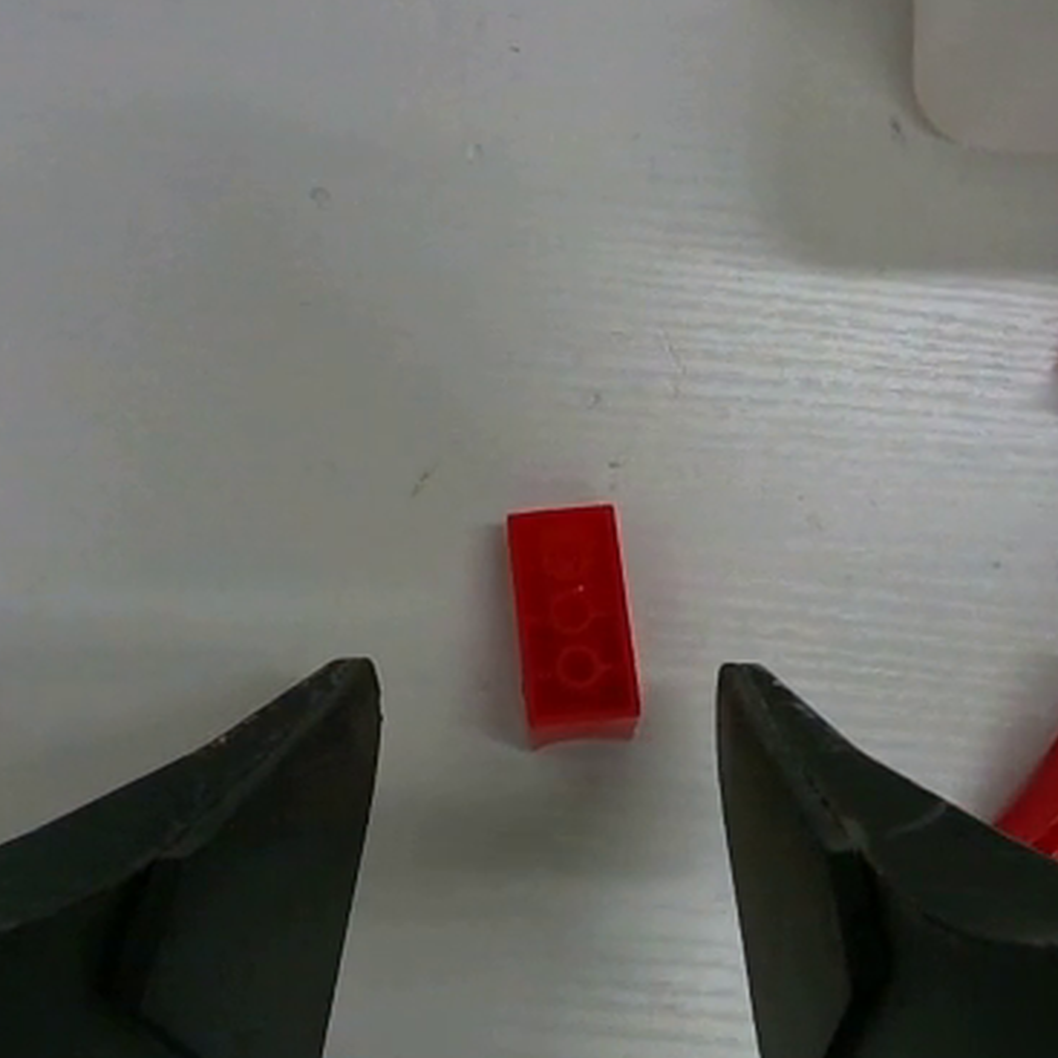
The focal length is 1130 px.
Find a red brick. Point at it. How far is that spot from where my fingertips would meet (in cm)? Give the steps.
Where the fingertips would meet: at (562, 687), depth ~ 14.9 cm
Red brick: at (575, 612), depth ~ 15.9 cm
Forward = object depth - fingertip depth = 15.9 - 14.9 = 1.0 cm
Right of the fingertips ~ 0.1 cm
Down from the fingertips ~ -0.9 cm
Distance = sqrt(forward**2 + right**2 + down**2) = sqrt(1.0**2 + 0.1**2 + (-0.9)**2) = 1.3 cm
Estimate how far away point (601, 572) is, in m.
0.161
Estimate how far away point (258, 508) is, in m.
0.168
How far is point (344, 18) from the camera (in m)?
0.167
